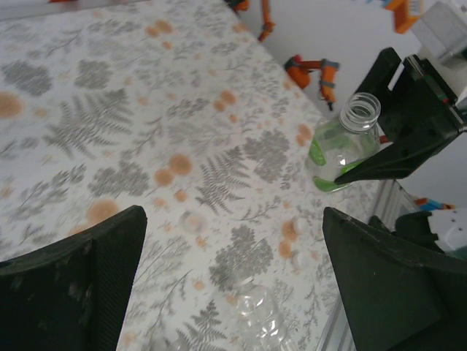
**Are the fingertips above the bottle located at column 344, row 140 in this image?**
no

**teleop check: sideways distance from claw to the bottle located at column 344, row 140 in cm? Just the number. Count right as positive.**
11.1

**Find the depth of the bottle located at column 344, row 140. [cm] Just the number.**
28.5

